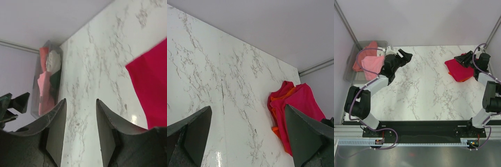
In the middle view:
[INFO] lateral correction for the bright orange t-shirt at pixel (276,130): Right.
[INFO] the bright orange t-shirt at pixel (276,130) forward separation from the jaw tips along the gripper's axis: 0.14 m.
